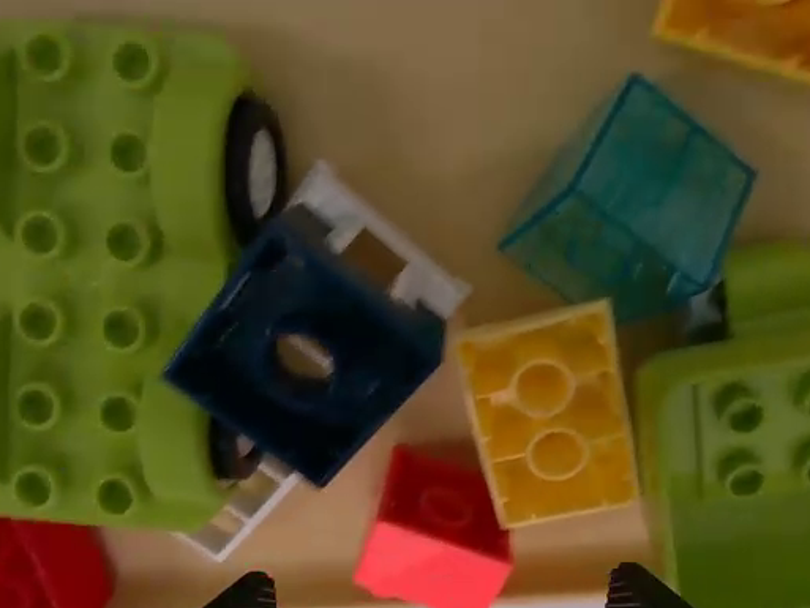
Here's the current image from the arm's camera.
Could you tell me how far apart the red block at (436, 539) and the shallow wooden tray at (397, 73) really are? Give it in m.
0.098
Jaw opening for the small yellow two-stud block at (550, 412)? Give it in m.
0.032
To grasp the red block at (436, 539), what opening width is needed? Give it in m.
0.032
